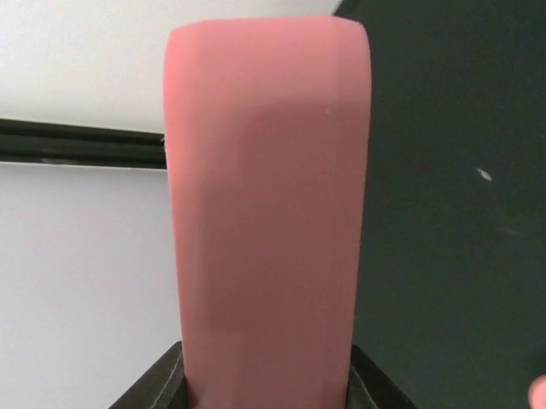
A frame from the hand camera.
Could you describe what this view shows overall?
A long, smooth pink piece with rounded corners fills the middle of the view, with dark ridged parts on either side of its lower end. Behind it, the left side is pale grey and white, crossed by a black strip, while the right side is a very dark green surface with a few light marks. A bit of something pink also peeks in at the lower right edge.
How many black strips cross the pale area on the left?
There is one black strip crossing it.
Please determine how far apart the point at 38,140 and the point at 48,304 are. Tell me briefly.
Around 6.2 in.
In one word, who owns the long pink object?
Unknown
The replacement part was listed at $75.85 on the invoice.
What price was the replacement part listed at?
It was $75.85.
